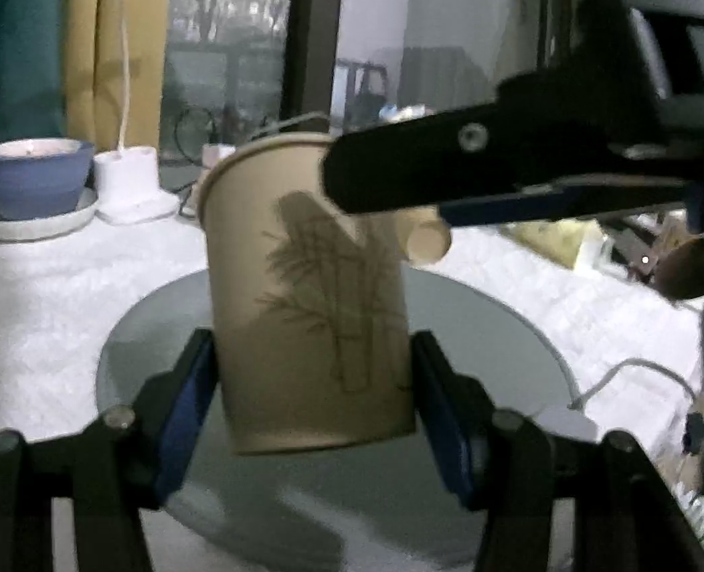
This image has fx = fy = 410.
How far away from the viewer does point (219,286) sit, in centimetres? Point (219,286) sits about 10.5 centimeters away.
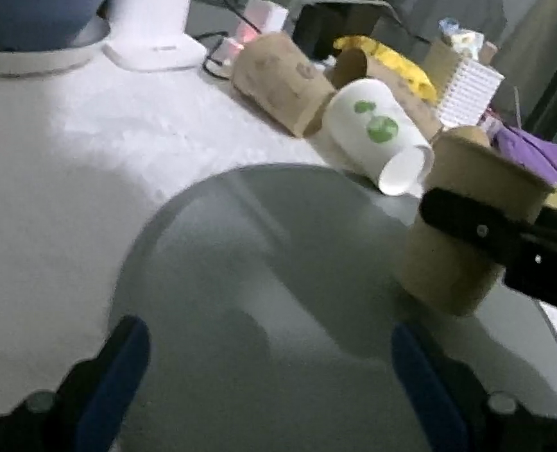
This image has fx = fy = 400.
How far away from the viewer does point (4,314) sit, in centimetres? Point (4,314) sits about 12.5 centimeters away.
